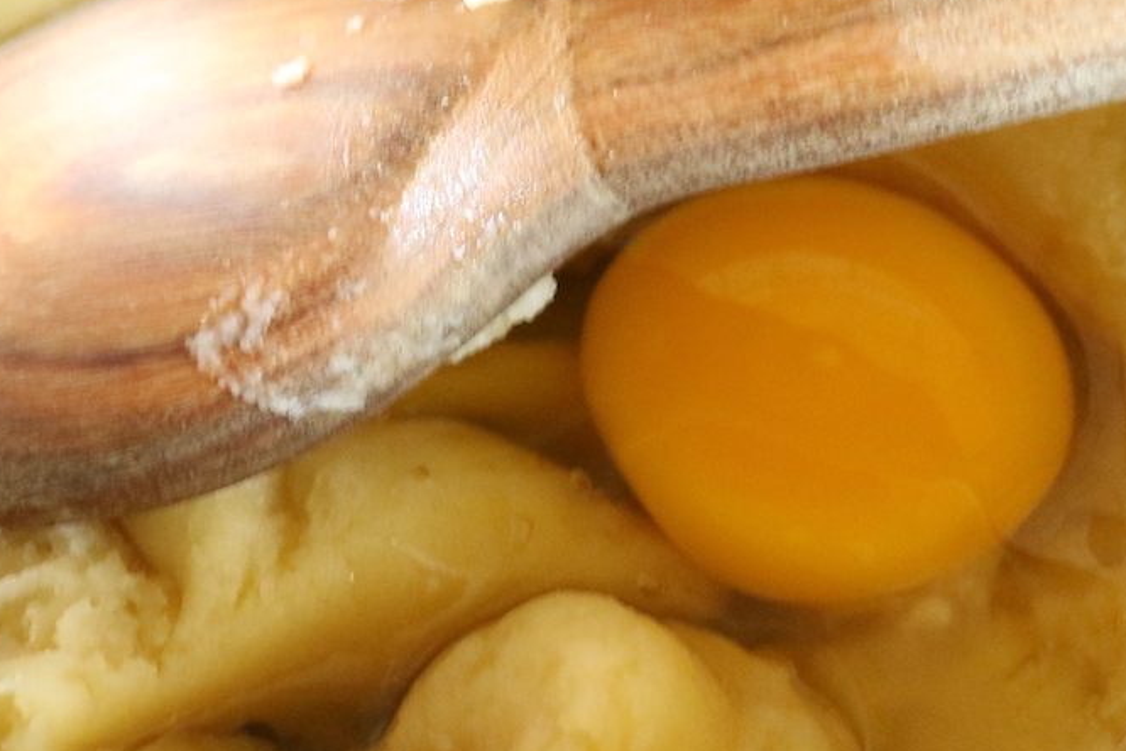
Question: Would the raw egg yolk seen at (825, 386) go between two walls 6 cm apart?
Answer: yes

